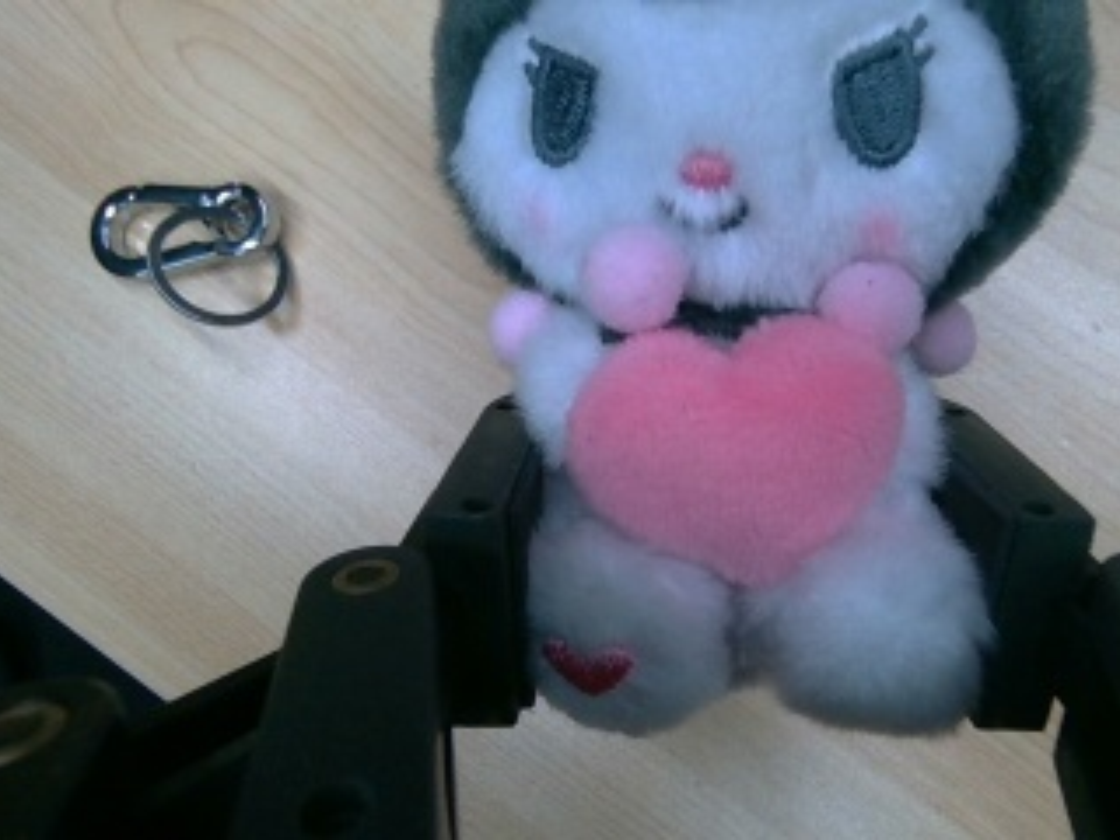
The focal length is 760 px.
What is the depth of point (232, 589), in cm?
18.9
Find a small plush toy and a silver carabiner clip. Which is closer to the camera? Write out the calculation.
Small plush toy: pixel (750, 169), depth ≈ 6.0 cm
Silver carabiner clip: pixel (232, 208), depth ≈ 18.1 cm
Compare the depths: 6.0 < 18.1
Closer: small plush toy
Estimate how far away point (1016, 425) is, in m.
0.178
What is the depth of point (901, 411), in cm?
6.2
